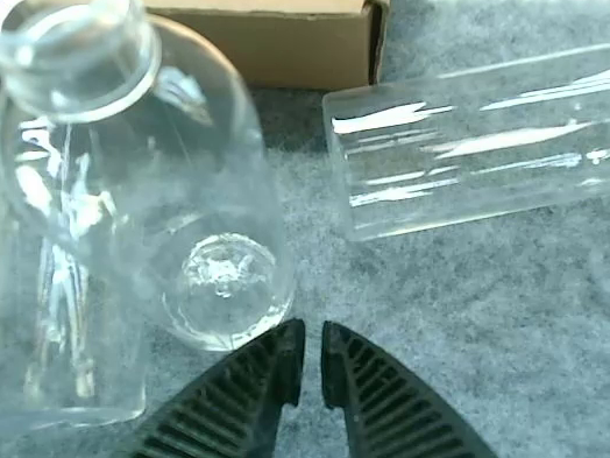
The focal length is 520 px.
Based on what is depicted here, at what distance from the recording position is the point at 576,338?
0.475ft

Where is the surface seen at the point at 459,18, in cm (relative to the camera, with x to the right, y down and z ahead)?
(5.5, -7.5, 18.5)

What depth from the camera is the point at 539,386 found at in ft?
0.465

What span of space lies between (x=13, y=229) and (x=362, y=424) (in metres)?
0.140

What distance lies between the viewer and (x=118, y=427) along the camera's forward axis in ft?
0.501

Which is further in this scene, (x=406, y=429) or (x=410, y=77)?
(x=410, y=77)

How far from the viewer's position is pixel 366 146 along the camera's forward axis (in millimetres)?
173

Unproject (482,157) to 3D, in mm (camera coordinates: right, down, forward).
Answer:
(57, -23, 166)

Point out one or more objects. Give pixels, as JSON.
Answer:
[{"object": "bottle", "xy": [120, 177]}]

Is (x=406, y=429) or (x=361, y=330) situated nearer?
(x=406, y=429)

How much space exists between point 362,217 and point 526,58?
81 millimetres

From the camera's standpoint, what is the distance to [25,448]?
154 mm

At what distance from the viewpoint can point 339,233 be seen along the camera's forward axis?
0.537ft

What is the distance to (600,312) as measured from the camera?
5.75 inches

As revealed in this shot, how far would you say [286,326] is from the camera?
123 mm

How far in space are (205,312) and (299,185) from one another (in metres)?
0.049

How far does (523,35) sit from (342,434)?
0.145 m

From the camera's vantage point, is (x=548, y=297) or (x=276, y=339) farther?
(x=548, y=297)
